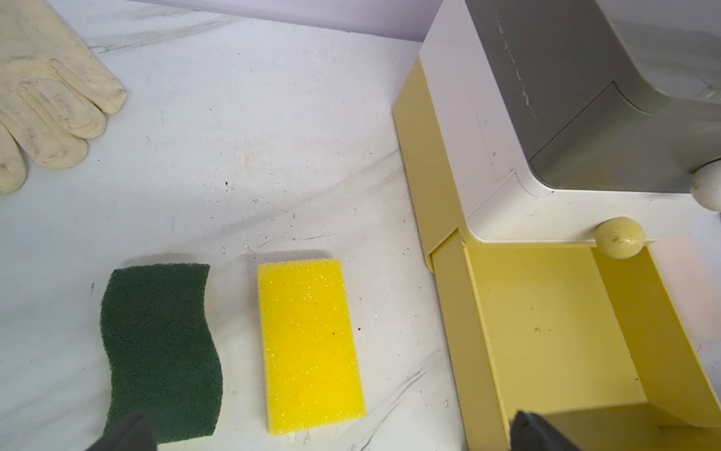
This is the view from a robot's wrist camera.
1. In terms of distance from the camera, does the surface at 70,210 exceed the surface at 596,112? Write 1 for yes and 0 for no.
1
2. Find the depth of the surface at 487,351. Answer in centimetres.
27.1 centimetres.
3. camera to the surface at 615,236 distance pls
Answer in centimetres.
27.8 centimetres.
